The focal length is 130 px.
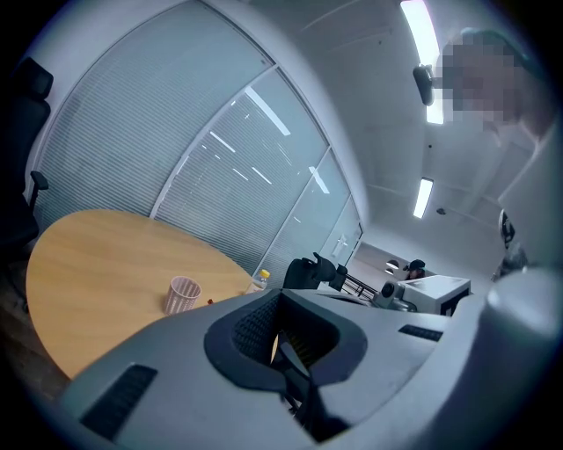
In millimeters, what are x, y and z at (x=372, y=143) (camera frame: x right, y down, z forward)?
(1777, -1597, 2025)

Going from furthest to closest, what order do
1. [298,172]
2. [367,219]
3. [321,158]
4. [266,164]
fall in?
[367,219] → [321,158] → [298,172] → [266,164]

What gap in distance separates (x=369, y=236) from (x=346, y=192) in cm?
226.7

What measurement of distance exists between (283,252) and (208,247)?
3.103ft

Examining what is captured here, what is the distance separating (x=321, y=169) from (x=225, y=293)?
5.330ft

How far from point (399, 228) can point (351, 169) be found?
9.070 ft

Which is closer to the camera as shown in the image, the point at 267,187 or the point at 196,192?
the point at 196,192

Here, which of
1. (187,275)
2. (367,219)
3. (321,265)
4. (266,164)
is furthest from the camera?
(367,219)

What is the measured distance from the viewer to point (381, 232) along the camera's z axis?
3.394m

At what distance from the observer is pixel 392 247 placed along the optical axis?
3086mm

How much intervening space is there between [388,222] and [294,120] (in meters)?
3.959

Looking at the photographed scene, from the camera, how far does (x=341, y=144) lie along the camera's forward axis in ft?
5.333

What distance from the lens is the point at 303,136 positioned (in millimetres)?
1225

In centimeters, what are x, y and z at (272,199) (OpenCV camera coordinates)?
(-8.1, -25.4, 127.5)

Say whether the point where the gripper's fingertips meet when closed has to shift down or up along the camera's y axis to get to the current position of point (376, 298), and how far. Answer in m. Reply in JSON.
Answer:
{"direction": "down", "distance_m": 0.034}

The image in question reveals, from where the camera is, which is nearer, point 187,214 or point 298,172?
point 187,214

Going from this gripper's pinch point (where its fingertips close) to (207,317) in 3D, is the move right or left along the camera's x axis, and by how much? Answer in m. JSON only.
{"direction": "left", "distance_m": 0.049}

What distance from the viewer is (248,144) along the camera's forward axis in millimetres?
948

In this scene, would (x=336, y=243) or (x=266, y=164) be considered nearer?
(x=266, y=164)

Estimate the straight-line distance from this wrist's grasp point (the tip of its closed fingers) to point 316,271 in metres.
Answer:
0.703

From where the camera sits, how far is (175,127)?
59.8 cm

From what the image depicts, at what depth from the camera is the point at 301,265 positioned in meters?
0.797

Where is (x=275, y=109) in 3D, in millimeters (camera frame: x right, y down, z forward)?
(-42, -1033, 951)

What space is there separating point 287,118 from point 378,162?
7.843ft

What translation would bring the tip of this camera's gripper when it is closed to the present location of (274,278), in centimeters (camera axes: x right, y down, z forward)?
(-8.4, 64.3, 158.8)

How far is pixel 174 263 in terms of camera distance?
1.590ft

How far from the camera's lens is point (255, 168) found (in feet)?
3.477
